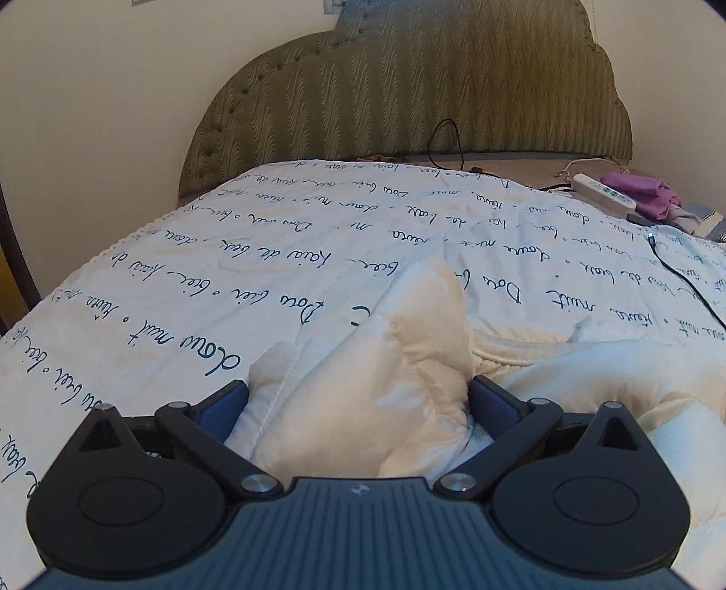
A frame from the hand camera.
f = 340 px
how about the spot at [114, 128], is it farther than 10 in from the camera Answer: Yep.
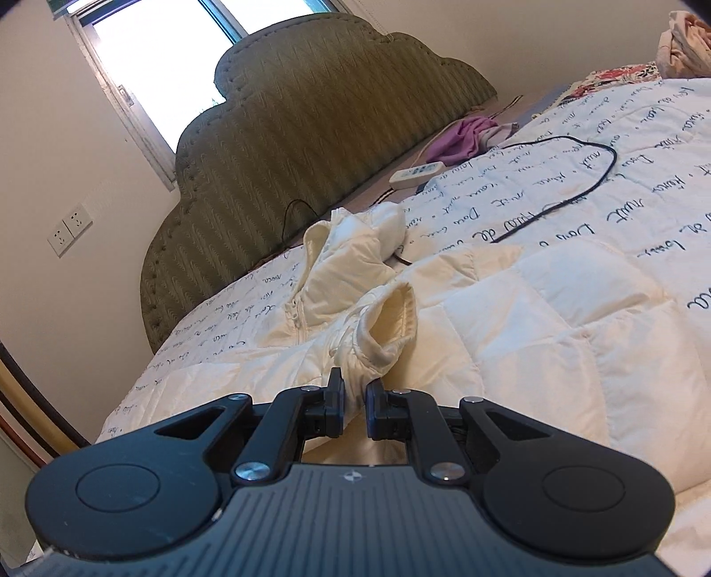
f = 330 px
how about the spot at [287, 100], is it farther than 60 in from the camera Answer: Nope.
